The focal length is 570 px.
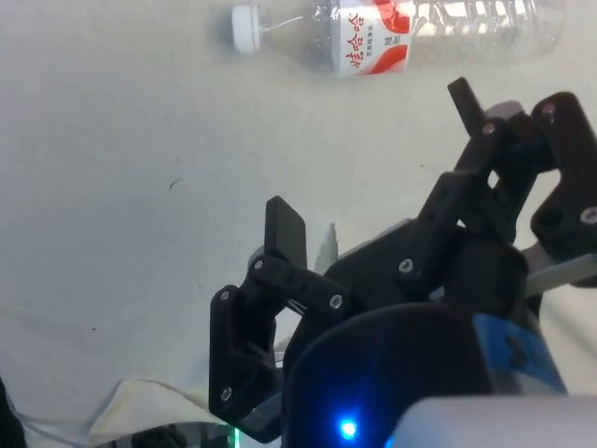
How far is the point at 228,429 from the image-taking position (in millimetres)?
669

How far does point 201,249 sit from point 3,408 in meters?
0.352

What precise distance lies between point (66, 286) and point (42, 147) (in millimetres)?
160

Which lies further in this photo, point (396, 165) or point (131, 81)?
point (396, 165)

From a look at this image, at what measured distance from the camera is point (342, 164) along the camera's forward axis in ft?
1.691

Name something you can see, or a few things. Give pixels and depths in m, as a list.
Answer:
- bottle (392, 28): 0.382 m

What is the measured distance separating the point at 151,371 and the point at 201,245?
199 mm

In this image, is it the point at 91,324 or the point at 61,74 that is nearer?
the point at 61,74

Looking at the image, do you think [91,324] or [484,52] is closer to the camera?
[484,52]

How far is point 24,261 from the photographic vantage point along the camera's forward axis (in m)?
0.556

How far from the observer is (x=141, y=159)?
496mm

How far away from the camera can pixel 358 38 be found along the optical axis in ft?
1.261

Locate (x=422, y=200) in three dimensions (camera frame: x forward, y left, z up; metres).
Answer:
(0.547, -0.117, 0.033)

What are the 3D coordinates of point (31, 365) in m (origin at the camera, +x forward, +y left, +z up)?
(0.648, 0.304, -0.149)

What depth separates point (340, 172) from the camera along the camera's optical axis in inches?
20.47

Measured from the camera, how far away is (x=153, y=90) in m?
0.459

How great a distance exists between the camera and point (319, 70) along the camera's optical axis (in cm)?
46.0

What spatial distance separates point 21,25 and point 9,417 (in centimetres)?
50.0
